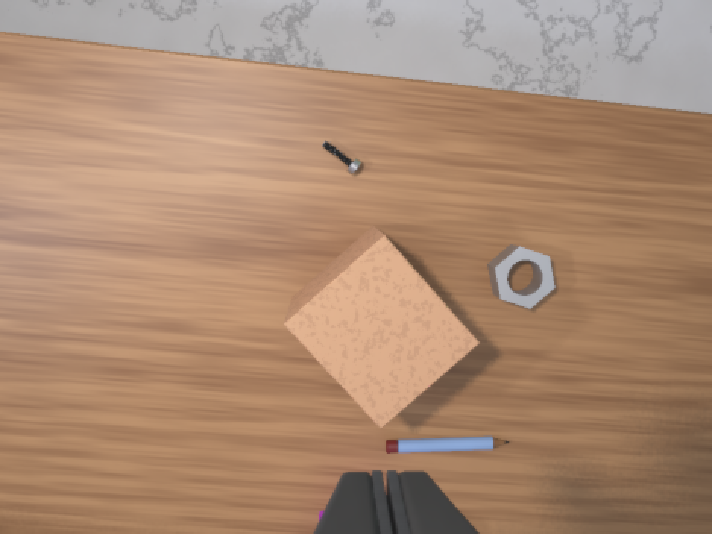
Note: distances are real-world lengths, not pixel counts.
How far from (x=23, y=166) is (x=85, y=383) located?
0.16m

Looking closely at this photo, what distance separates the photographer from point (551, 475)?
0.46 m

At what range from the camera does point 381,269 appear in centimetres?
34.8

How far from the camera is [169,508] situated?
45.2cm

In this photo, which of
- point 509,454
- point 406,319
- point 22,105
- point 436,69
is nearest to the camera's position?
point 406,319

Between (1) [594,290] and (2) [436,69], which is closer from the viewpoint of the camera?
(1) [594,290]

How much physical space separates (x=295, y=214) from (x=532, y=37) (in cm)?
95.5

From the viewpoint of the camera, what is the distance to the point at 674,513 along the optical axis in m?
0.47

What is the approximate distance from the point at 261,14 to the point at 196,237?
0.88m

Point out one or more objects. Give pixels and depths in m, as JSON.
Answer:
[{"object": "nut", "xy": [538, 279], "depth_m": 0.431}, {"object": "bolt", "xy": [343, 158], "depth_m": 0.418}, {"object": "box", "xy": [377, 326], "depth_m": 0.352}, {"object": "pen", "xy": [442, 445], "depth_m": 0.447}]

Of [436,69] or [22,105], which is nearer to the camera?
[22,105]

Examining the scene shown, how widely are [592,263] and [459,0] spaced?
0.90 meters

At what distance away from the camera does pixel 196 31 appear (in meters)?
1.17

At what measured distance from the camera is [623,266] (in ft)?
1.46

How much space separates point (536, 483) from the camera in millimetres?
464

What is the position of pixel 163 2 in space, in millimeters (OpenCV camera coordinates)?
(-364, -501, 1157)

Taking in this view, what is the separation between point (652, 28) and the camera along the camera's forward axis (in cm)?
120.7

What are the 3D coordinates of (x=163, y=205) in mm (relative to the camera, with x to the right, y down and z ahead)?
(-133, -42, 424)
